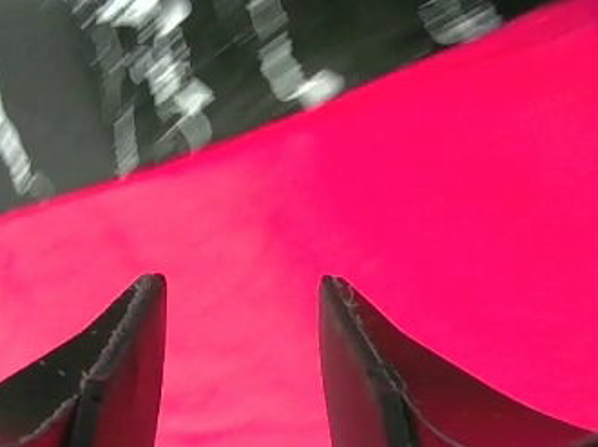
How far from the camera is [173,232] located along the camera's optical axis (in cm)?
26.5

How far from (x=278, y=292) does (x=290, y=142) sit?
0.056 m

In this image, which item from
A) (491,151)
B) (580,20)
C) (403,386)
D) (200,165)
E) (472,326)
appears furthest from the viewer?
(200,165)

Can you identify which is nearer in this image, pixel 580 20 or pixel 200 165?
pixel 580 20

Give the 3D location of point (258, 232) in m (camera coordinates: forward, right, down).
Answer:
(0.247, -0.014, 0.003)

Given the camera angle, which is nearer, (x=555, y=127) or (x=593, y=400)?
(x=555, y=127)

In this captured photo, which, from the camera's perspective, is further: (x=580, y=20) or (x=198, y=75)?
(x=198, y=75)

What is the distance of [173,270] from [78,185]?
5.2 cm

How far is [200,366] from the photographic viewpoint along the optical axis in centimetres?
28.1

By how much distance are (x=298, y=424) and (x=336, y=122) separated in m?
0.119

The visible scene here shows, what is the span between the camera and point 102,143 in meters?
0.264

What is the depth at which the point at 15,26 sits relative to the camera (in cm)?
26.3

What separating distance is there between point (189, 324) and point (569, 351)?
0.450 ft

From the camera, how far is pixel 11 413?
3.00 inches

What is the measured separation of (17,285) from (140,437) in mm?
228

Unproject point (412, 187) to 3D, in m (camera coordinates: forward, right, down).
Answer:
(0.216, 0.034, -0.011)

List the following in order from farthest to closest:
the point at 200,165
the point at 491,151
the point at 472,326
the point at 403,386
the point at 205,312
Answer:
1. the point at 205,312
2. the point at 200,165
3. the point at 472,326
4. the point at 491,151
5. the point at 403,386

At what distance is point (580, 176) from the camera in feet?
0.639

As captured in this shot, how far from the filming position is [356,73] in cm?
21.2

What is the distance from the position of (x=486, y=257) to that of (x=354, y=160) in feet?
0.161

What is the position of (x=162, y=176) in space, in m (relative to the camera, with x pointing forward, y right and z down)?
(0.257, -0.050, -0.017)

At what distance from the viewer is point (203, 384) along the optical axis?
0.931ft

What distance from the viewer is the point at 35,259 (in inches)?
11.90
